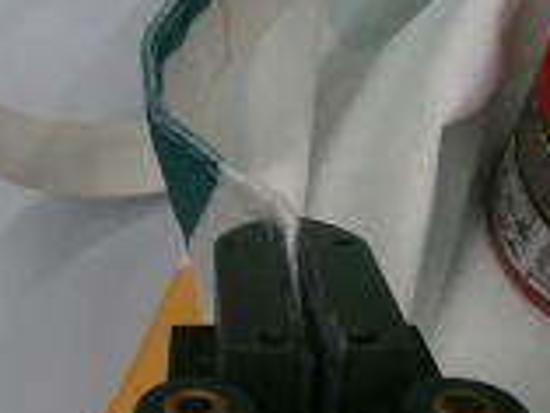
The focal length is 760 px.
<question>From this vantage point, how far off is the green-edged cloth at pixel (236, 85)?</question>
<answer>The green-edged cloth at pixel (236, 85) sits about 13.8 centimeters away.</answer>
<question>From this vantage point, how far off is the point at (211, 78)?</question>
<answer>The point at (211, 78) sits about 12.8 centimeters away.</answer>
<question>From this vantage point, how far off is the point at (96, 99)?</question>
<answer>The point at (96, 99) sits about 23.4 centimeters away.</answer>
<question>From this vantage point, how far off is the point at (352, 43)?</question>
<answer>The point at (352, 43) sits about 22.5 centimeters away.</answer>
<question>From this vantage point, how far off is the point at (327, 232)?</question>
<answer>The point at (327, 232) sits about 10.8 centimeters away.</answer>
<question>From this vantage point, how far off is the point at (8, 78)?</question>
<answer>The point at (8, 78) sits about 24.0 centimeters away.</answer>
